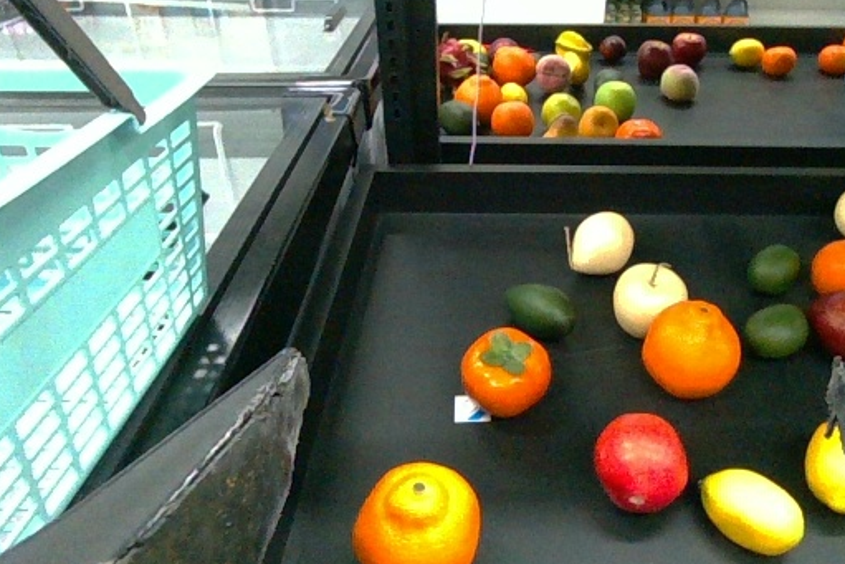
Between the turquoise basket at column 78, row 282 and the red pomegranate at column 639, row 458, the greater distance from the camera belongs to the red pomegranate.
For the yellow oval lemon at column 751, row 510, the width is 0.060 metres.
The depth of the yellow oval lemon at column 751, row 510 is 0.530 metres.
